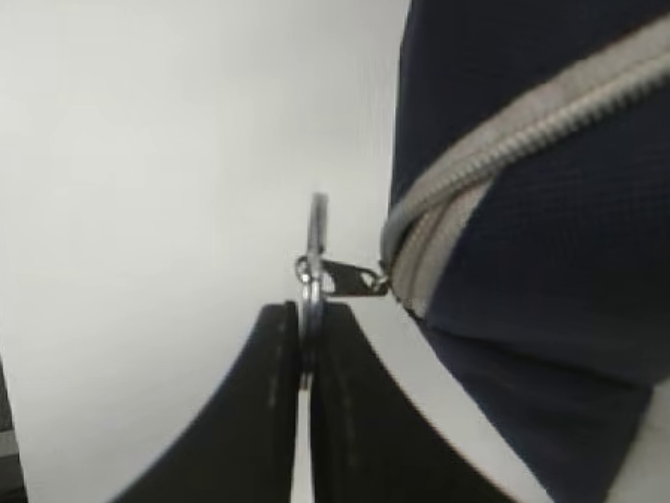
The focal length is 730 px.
Query: How much distance separates the camera from the spot at (x=281, y=57)? (in m)
Result: 0.358
Query: Need depth of the spot at (x=369, y=61) from the camera. (in m)
Result: 0.346
Query: Depth to the spot at (x=261, y=144), please. (in m)
Result: 0.343
